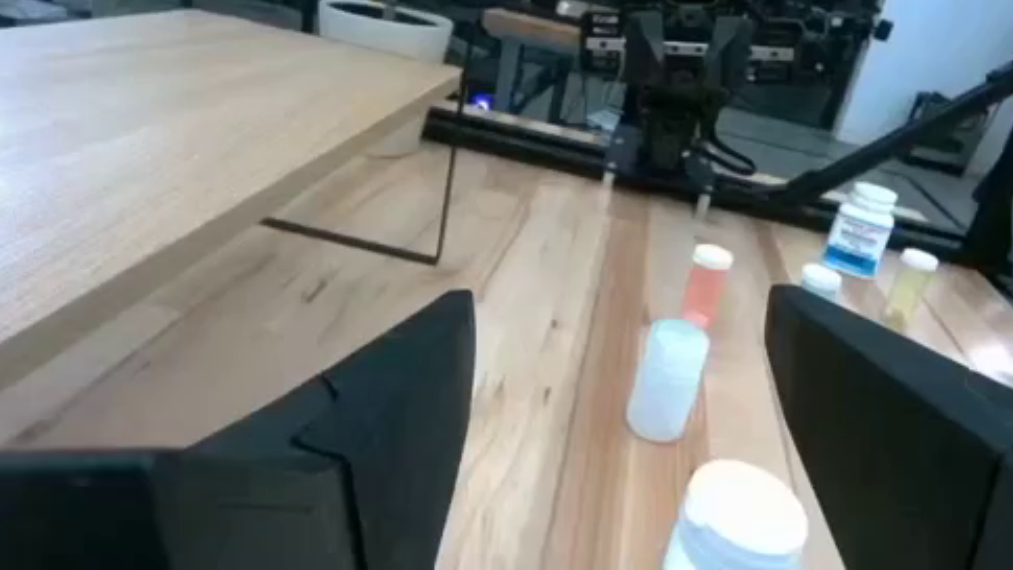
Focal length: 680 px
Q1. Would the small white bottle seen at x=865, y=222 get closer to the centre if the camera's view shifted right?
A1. yes

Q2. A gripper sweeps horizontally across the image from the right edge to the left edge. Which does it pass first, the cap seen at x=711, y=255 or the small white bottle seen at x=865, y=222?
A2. the small white bottle

